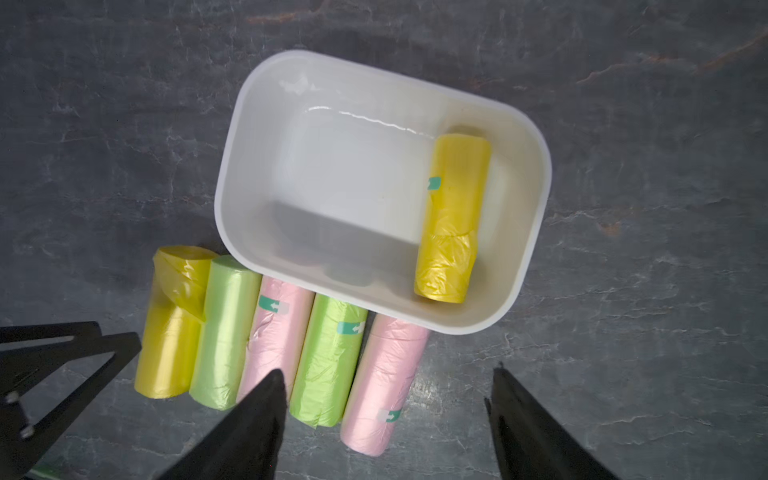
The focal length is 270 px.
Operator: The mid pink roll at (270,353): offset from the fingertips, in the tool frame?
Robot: Left by 103 millimeters; down by 108 millimeters; forward by 108 millimeters.
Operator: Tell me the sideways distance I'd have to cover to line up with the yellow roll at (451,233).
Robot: Right by 53 millimeters.
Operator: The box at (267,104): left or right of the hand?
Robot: Left.
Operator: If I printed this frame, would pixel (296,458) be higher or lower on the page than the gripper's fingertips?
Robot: Lower.
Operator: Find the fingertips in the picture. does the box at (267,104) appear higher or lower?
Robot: Higher.
